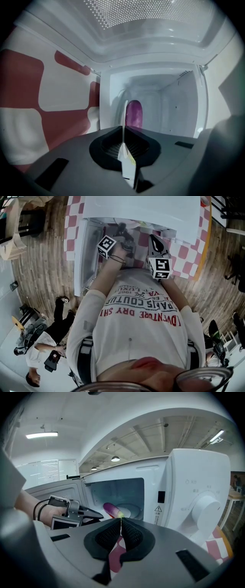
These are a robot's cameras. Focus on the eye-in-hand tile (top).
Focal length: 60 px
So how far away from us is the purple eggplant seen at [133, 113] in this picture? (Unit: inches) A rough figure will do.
~6 in
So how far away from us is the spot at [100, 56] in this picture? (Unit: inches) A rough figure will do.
~3 in
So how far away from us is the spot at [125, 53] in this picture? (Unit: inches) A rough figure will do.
~3 in
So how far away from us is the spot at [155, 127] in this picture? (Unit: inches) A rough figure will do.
~11 in
